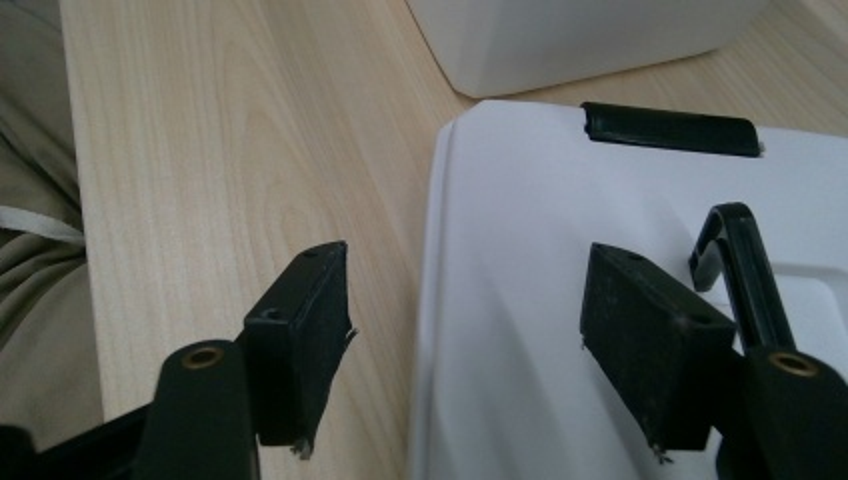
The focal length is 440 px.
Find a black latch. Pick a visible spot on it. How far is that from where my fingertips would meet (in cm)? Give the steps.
Where the fingertips would meet: at (457, 265), depth ≈ 11.2 cm
Black latch: at (671, 127), depth ≈ 16.3 cm
Ahead = object depth - fingertip depth = 16.3 - 11.2 = 5.1 cm
Right of the fingertips ≈ 8.5 cm
Down from the fingertips ≈ -4.9 cm
Distance = √(ahead² + right² + down²) = √(5.1² + 8.5² + (-4.9)²) = 11.1 cm
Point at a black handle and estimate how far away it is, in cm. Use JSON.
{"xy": [739, 261], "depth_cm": 10.1}
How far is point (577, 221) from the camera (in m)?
0.145
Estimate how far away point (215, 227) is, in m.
0.165
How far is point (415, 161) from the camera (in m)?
0.185
